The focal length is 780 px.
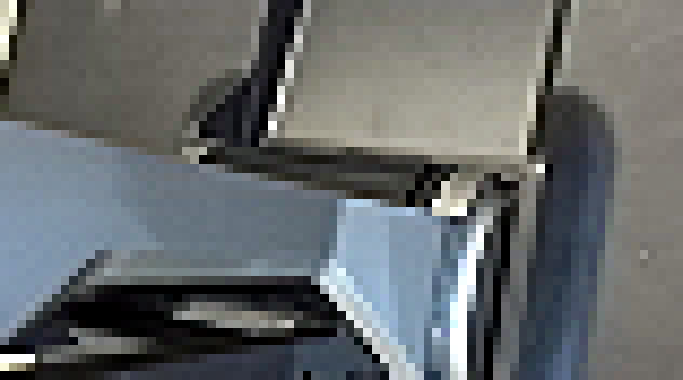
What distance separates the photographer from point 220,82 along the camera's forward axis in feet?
1.69

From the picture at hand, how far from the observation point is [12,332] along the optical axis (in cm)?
15.7

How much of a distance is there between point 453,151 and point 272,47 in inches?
5.66

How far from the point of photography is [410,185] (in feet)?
1.16

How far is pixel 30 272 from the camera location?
0.531 ft

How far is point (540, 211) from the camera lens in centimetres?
37.7

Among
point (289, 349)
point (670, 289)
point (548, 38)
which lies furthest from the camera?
point (548, 38)

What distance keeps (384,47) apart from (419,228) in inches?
8.59

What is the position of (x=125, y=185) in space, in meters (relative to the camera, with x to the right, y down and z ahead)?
(-0.050, -0.001, 0.185)

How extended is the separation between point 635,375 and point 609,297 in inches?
1.54

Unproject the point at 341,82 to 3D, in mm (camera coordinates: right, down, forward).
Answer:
(0, -70, 517)

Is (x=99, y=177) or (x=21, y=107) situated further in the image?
(x=21, y=107)

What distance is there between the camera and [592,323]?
1.241 ft

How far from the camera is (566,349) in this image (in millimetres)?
378

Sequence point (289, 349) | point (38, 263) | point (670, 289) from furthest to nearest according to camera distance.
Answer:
point (670, 289) → point (289, 349) → point (38, 263)

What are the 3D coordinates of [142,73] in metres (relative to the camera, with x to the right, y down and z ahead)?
(-0.136, -0.080, 0.546)

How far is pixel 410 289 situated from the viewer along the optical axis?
323 mm

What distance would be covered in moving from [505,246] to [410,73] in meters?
0.17

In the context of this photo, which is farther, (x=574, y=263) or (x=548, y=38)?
(x=548, y=38)

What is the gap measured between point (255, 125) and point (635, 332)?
0.27 m

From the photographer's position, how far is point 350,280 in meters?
0.29

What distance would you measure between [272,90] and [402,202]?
0.20 m

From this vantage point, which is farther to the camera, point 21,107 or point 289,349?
point 21,107
